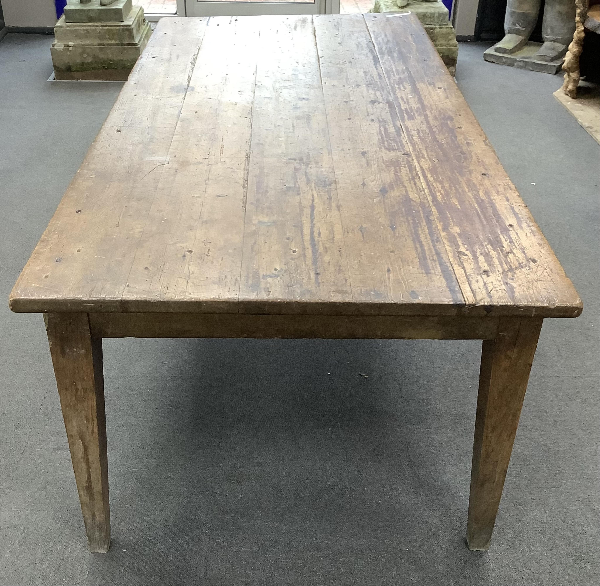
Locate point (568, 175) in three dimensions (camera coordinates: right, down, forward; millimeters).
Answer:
(1097, -481, 2701)

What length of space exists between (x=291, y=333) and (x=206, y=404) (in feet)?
2.09

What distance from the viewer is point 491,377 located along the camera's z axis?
3.51 feet

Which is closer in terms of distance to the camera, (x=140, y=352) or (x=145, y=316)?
(x=145, y=316)

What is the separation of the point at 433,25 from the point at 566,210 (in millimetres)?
1538

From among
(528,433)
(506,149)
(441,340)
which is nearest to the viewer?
(528,433)

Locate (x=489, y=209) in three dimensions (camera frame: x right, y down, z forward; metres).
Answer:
(0.34, -0.15, 1.19)

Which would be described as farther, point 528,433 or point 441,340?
point 441,340

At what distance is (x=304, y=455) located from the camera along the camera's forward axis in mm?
1477

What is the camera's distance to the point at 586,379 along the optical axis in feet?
5.58

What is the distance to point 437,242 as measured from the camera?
43.3 inches

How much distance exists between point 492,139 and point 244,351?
5.80 feet

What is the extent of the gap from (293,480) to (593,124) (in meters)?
2.50

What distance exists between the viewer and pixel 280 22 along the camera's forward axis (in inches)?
90.7

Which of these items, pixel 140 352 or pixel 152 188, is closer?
pixel 152 188

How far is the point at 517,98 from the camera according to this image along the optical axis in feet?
11.1

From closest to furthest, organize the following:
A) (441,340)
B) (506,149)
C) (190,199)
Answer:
1. (190,199)
2. (441,340)
3. (506,149)

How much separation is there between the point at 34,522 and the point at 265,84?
1195 millimetres

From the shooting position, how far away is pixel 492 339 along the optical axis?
41.0 inches

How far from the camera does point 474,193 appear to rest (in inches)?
48.9

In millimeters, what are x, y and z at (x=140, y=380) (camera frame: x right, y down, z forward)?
(-407, 224, 1680)

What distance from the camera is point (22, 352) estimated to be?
5.76 feet

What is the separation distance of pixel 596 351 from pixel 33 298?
147 cm
